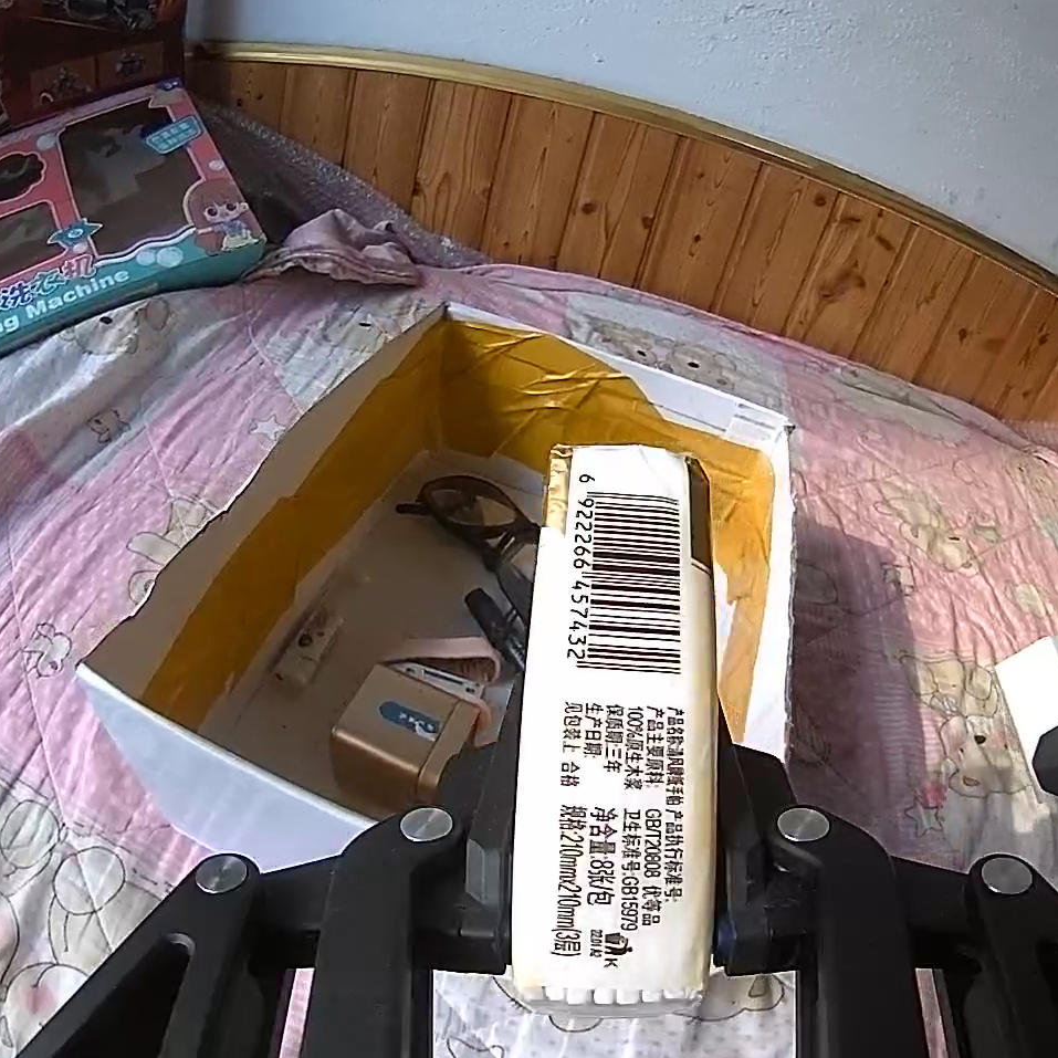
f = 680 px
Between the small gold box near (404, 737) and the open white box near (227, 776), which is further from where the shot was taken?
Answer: The farther one is the small gold box.
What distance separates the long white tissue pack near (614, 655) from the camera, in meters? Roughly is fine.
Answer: Estimated at 0.08 m.
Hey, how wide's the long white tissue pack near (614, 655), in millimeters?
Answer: It's about 24 mm across.
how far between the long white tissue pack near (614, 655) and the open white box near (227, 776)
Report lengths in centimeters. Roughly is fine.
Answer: The distance is about 15 cm.
